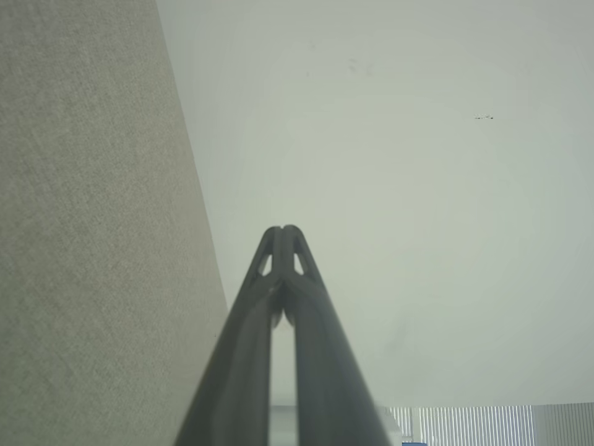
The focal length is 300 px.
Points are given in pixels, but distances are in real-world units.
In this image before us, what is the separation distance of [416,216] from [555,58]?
380mm

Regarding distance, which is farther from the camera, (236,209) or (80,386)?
(236,209)

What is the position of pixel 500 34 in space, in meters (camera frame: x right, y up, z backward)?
(0.342, 0.316, -0.490)

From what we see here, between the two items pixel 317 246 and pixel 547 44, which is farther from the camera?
pixel 317 246

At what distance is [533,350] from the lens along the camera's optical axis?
100.0cm

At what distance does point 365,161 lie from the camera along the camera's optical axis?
0.62m

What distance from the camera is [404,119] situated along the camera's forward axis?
576 millimetres

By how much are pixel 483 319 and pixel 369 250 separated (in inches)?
18.16

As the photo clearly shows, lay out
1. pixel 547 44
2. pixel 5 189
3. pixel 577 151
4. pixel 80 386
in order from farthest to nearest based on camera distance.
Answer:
pixel 577 151
pixel 547 44
pixel 80 386
pixel 5 189

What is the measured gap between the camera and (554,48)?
1.639 ft

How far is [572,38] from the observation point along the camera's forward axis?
489 mm

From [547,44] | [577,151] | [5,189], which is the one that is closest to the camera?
[5,189]

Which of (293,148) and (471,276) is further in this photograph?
(471,276)

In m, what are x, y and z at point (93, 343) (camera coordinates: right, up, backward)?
(-0.137, -0.081, -0.201)

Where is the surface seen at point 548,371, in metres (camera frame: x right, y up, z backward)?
(0.864, -0.513, -1.032)

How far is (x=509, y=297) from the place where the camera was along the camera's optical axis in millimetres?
855

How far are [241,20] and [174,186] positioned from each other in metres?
0.33

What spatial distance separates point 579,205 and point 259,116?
74.9cm

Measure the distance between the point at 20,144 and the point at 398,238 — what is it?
0.71m

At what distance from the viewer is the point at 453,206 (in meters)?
0.69

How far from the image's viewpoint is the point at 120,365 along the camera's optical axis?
229 millimetres

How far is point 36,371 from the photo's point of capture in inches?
6.25

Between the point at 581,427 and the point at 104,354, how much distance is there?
157.6 cm
